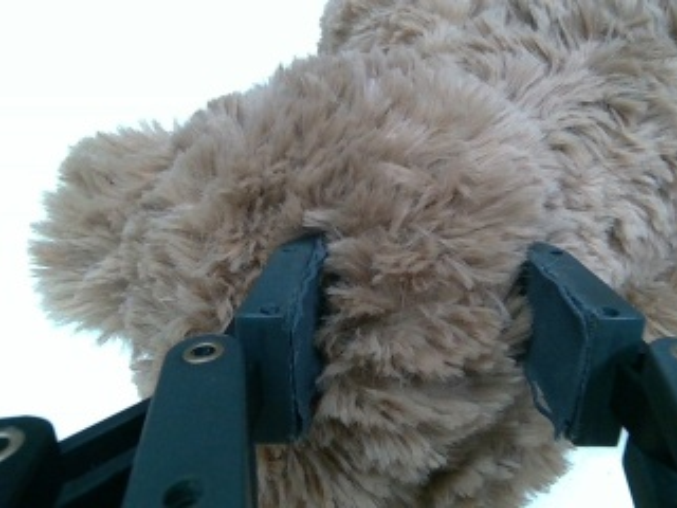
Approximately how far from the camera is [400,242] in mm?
85

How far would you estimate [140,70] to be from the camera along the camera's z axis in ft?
0.888

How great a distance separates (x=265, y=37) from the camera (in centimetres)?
29.2

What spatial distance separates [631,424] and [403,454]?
0.036 metres

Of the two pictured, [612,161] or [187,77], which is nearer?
[612,161]

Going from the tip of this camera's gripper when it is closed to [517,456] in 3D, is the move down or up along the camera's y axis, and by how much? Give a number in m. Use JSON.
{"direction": "down", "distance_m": 0.033}

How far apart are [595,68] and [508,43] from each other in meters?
0.025

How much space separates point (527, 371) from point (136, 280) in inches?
3.17

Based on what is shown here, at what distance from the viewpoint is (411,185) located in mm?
88

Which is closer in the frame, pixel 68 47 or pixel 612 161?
pixel 612 161

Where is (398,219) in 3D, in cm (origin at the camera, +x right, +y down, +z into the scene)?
(1.2, -0.7, 8.6)

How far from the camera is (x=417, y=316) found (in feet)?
0.269

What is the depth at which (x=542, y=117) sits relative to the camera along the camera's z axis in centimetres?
11.2

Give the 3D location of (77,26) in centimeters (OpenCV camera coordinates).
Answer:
(-15.8, -13.8, 29.2)

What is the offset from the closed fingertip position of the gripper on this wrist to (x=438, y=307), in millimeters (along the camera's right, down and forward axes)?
(-1, 2, -30)

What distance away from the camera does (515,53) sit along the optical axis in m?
0.123

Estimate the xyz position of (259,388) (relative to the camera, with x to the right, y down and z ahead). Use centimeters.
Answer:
(-1.2, 2.0, 6.9)

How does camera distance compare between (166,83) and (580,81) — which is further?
(166,83)

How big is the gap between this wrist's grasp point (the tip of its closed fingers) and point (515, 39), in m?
0.077

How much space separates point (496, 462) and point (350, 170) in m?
0.065

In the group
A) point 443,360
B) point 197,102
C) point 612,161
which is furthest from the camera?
point 197,102

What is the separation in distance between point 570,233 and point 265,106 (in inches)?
2.97

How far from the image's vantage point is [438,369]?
79 millimetres

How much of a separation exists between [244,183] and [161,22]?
0.260 metres

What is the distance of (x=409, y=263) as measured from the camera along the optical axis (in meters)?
0.083

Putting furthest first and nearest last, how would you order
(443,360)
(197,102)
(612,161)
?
(197,102), (612,161), (443,360)

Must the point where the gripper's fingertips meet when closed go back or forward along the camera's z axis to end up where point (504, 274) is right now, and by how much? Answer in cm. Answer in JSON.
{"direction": "back", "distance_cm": 2.6}
